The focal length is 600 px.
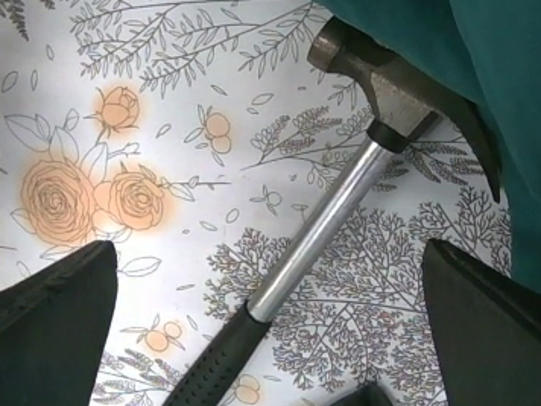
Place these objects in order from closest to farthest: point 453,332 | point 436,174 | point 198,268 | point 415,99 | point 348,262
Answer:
point 453,332 → point 415,99 → point 436,174 → point 348,262 → point 198,268

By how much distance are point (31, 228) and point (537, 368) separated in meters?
0.25

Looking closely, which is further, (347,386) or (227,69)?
(347,386)

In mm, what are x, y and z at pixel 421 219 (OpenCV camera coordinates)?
(56, 6, 222)

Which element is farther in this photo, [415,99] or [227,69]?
[227,69]

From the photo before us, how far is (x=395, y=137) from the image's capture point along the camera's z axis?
0.20 metres

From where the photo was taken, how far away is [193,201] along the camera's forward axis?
0.820 feet

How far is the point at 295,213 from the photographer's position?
23.7 cm

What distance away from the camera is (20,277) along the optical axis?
292 mm

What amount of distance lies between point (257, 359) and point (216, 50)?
0.433 ft

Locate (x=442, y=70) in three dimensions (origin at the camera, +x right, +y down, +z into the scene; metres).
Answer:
(0.048, -0.037, 0.163)

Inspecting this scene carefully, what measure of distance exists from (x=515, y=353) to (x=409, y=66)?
0.393 ft

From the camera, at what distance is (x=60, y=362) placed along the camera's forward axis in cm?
11.2

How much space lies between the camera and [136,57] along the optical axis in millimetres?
239

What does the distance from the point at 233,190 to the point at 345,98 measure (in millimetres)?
60

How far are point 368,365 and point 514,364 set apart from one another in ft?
0.52

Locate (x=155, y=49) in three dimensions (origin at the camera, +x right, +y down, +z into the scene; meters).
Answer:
(-0.046, -0.061, 0.235)

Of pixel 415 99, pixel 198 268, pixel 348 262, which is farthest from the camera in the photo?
pixel 198 268

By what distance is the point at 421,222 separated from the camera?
0.22 meters

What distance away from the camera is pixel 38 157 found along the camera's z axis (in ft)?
0.88

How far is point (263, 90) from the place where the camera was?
0.23 m

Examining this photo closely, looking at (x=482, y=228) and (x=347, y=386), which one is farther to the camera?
(x=347, y=386)

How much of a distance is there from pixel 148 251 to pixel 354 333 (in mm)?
96
